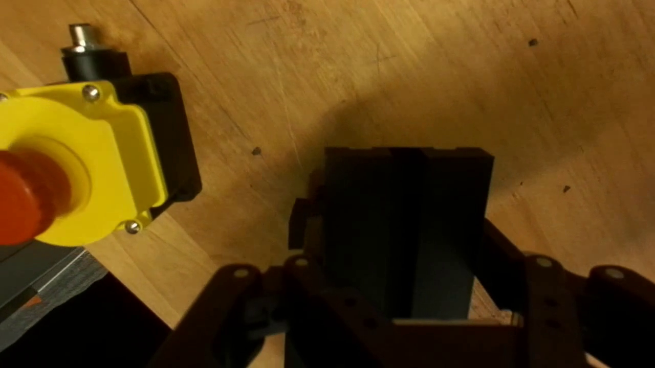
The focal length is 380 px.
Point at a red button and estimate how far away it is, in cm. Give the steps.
Pixel: (35, 185)
Edge pixels: (35, 151), (35, 236)
Size in pixels = 236 - 151 = 85 px
Real size ~ 3.5 cm
Distance = focal length * real size / size in pixels = 380 * 3.5 / 85 = 15.6 cm
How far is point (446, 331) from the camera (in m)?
0.092
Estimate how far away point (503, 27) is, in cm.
20.2
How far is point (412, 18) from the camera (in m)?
0.203
